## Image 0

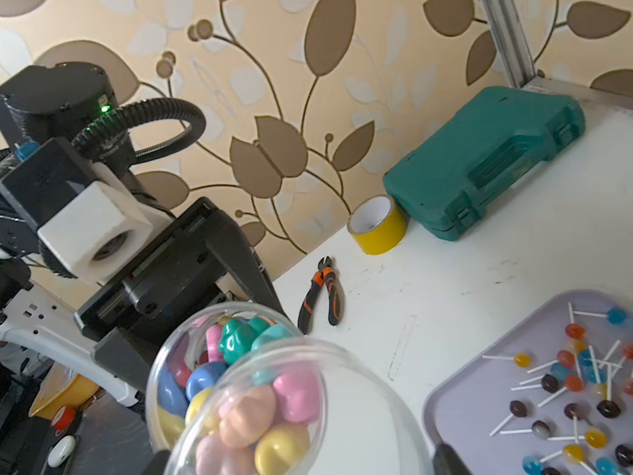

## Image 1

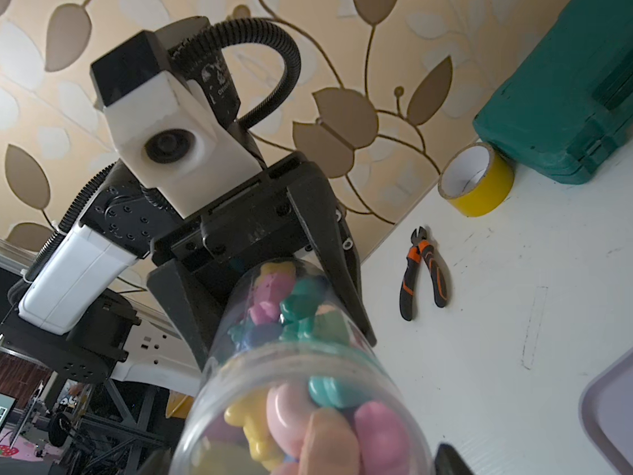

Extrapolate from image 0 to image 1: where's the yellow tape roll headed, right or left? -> Right.
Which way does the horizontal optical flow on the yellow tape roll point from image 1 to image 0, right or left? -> Left.
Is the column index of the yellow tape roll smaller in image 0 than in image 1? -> Yes.
